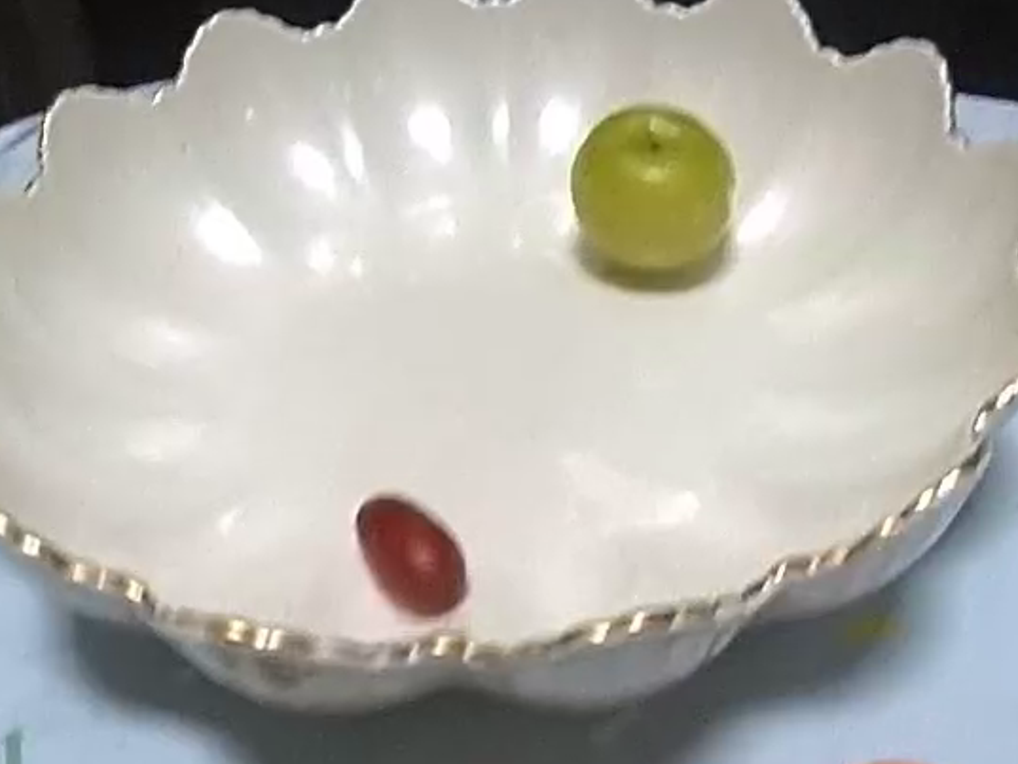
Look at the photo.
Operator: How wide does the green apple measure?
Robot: 1.8in
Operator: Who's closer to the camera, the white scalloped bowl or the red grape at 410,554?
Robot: The red grape
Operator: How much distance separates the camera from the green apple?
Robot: 12.1in
